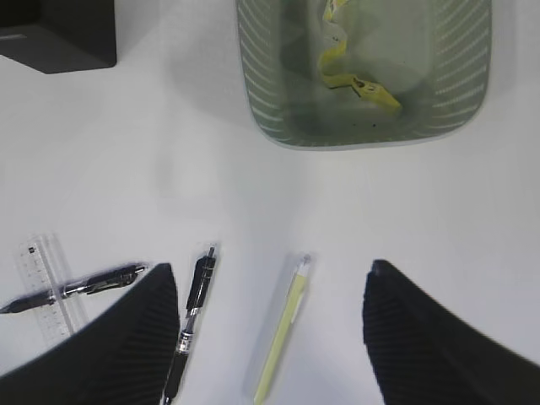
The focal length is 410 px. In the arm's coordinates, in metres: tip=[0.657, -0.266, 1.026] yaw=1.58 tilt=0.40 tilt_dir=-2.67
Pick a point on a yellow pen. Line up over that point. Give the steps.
Yellow pen: at (295, 295)
Going straight down, the gripper lands at: (313, 197)
Offset right in the picture ~ -0.013 m
Offset up in the picture ~ -0.080 m
Picture right, in the arm's axes = (cos(yaw), sin(yaw)) = (cos(1.58), sin(1.58)) = (-0.009, 1.000)
Picture up, in the arm's axes = (-sin(yaw), cos(yaw)) = (-1.000, -0.009)
Move = offset right * picture right + offset up * picture up = -0.013 * (-0.009, 1.000) + (-0.080) * (-1.000, -0.009) = (0.080, -0.012) m
Goal = tip + move = (0.657, -0.266) + (0.080, -0.012) = (0.737, -0.278) m
Length of the move = sqrt(0.080**2 + (-0.012)**2) = 0.081 m
Lined up before the move (within 0.02 m)? 0.081 >= 0.02, so no
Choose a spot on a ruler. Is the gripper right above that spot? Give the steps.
Ruler: at (42, 266)
Going straight down, the gripper lands at: (313, 197)
Offset right in the picture ~ -0.251 m
Offset up in the picture ~ -0.069 m
Picture right, in the arm's axes = (cos(yaw), sin(yaw)) = (cos(1.58), sin(1.58)) = (-0.009, 1.000)
Picture up, in the arm's axes = (-sin(yaw), cos(yaw)) = (-1.000, -0.009)
Move = offset right * picture right + offset up * picture up = -0.251 * (-0.009, 1.000) + (-0.069) * (-1.000, -0.009) = (0.071, -0.250) m
Goal = tip + move = (0.657, -0.266) + (0.071, -0.250) = (0.728, -0.516) m
Length of the move = sqrt(0.071**2 + (-0.250)**2) = 0.260 m
Lined up (within 0.02 m)? 0.260 >= 0.02, so no
